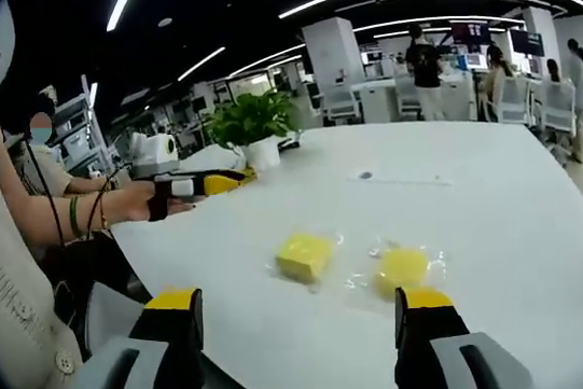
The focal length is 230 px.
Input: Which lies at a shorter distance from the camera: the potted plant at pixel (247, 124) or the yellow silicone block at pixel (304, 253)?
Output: Looks like the yellow silicone block.
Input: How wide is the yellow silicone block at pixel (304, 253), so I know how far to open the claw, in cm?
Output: I'd put it at 8.8 cm.
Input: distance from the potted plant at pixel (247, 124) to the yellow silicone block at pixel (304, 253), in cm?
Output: 53.5 cm or so.
